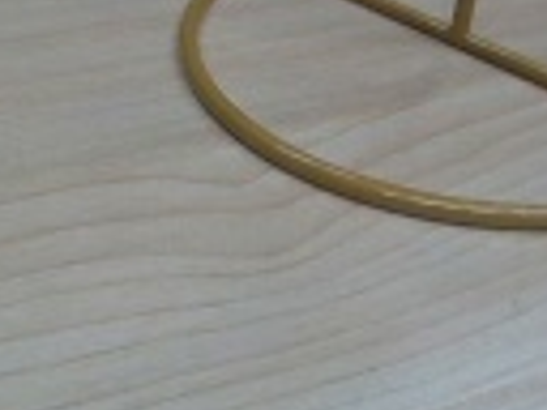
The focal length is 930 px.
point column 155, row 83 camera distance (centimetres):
25.1
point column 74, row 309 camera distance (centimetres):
18.6
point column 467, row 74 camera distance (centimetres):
26.2
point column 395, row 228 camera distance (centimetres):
21.1
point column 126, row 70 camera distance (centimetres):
25.5
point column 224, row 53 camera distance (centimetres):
26.4
